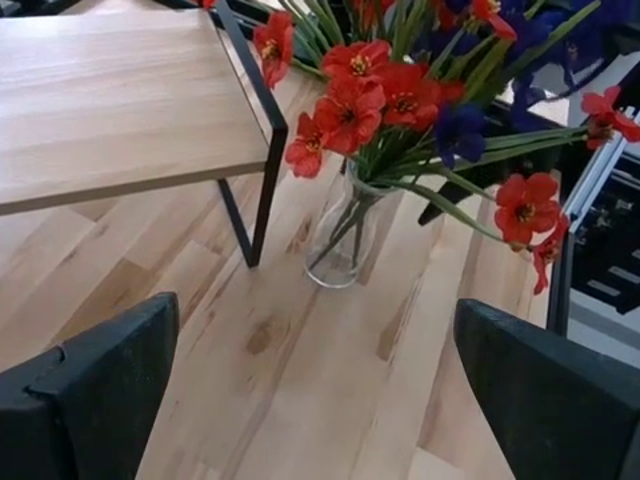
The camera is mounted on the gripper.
Question: What's the depth to point [211, 102] in cm? Format: JSON
Answer: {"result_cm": 32.4}

Question: In three-dimensional space, how far apart are point [211, 102] and point [607, 380] in cm? Format: JSON
Answer: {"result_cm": 31.2}

Question: How far does point [607, 380] lie from the point of view of this shot in cm? Format: JSON
Answer: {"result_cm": 6.9}

Question: Guess how far point [408, 436] is from the lens. Give it in cm. Format: JSON
Answer: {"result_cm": 36.6}

Question: Compare the depth of point [214, 106] and point [44, 154]; which is closer to the camera? Format: JSON
Answer: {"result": "point [44, 154]"}

Question: What is the distance between the camera and point [628, 422] in cm? Format: JSON
Answer: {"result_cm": 6.3}

Question: Where along the depth axis is point [606, 416], counting from the camera in cm? Format: JSON
Answer: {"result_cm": 6.6}

Question: Distance of point [606, 416] relative to point [628, 422] in cm? Format: JSON
Answer: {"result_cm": 0.4}

